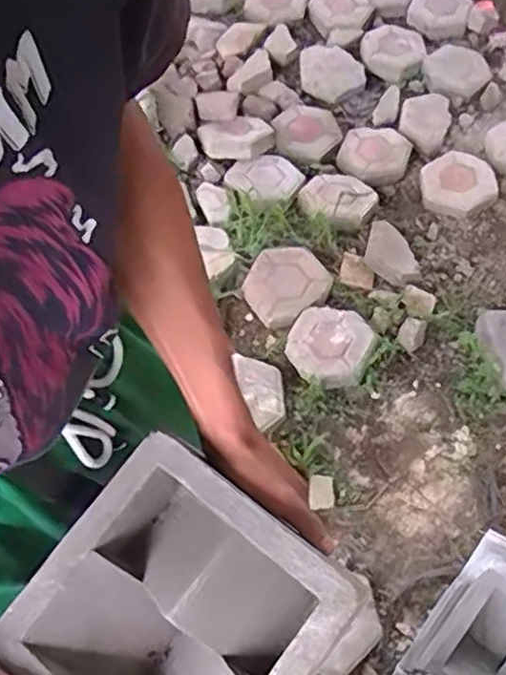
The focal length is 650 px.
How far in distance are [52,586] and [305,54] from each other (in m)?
1.921

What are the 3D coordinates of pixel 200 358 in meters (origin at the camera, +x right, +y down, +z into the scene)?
(-0.038, 0.016, 0.498)

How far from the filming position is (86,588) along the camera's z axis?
0.484m

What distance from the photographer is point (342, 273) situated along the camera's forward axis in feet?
5.339

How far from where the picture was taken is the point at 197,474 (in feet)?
1.599

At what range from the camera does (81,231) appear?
0.370 metres

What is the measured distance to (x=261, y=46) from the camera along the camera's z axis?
2.035 meters

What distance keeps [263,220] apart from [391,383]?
1.748 ft

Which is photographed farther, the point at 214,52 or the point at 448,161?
the point at 214,52

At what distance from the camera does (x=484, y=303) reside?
1608mm

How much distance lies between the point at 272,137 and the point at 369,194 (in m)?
0.333

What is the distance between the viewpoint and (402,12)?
2.061 m

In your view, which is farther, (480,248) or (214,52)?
(214,52)

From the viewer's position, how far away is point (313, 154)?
6.159ft

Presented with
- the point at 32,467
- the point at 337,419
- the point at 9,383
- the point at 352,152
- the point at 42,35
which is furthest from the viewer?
the point at 352,152

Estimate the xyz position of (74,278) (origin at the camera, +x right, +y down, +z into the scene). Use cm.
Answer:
(-10.1, -3.4, 38.7)

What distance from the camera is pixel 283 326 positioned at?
61.63 inches

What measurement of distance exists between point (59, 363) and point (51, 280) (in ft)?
0.189

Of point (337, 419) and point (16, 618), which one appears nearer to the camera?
point (16, 618)

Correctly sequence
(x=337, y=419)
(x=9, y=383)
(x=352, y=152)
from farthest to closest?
(x=352, y=152) > (x=337, y=419) > (x=9, y=383)

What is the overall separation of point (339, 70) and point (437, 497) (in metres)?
1.350

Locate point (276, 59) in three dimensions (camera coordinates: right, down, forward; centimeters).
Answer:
(7.5, -85.0, 202.3)

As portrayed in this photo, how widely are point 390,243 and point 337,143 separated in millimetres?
411
